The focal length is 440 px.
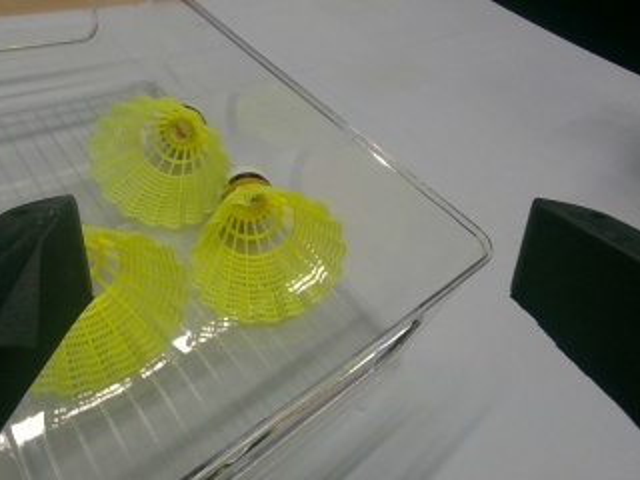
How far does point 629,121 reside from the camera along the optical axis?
1.501ft

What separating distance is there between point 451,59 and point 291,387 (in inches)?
15.90

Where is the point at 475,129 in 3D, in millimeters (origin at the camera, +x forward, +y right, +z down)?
(371, 127, -92)

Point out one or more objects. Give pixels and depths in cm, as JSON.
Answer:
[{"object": "shuttlecocks", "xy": [267, 257], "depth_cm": 19.8}]

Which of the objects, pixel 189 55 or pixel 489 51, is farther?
pixel 489 51

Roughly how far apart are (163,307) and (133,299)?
0.042ft

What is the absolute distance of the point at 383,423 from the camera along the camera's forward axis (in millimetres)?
182

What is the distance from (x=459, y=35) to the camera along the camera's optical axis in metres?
0.52

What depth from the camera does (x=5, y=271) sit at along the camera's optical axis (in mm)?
60

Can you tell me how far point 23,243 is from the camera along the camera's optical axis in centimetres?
6.4

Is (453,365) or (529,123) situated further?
(529,123)

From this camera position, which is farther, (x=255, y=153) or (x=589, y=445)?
(x=255, y=153)

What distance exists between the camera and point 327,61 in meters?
0.39

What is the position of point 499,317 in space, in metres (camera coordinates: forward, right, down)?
(0.239, 0.094, 0.041)

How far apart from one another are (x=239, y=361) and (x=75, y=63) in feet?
0.85

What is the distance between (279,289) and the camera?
0.654 ft

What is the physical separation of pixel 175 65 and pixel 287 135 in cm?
11.2

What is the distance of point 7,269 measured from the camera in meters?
0.06
